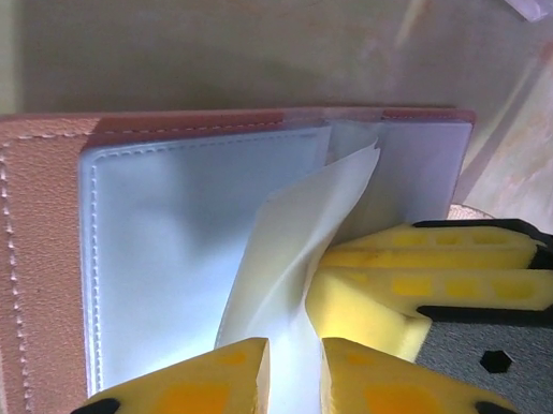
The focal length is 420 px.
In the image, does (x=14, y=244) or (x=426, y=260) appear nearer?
(x=14, y=244)

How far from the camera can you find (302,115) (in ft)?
0.345

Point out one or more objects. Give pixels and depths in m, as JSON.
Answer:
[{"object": "card holder", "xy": [161, 254], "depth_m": 0.092}]

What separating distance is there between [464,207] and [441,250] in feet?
0.281

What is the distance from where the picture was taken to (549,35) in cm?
18.8

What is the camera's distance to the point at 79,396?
0.320 ft

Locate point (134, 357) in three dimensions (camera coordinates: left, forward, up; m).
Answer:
(0.033, 0.100, -0.035)

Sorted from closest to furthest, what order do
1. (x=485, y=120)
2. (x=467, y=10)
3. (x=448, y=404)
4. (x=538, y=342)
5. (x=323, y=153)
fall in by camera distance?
(x=448, y=404)
(x=538, y=342)
(x=323, y=153)
(x=467, y=10)
(x=485, y=120)

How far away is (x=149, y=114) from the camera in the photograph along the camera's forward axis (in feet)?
0.266

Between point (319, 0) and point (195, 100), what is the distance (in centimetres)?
3.9

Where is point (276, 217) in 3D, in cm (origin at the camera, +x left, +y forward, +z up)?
(0.0, 10.6, -0.3)

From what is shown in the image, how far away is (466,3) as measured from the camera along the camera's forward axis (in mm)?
136

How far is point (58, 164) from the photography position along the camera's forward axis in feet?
0.243

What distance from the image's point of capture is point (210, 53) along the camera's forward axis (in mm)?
86

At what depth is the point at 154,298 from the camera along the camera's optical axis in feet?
0.314

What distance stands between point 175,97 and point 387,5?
0.217 ft

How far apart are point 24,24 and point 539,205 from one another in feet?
1.031

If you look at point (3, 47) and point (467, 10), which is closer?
point (3, 47)
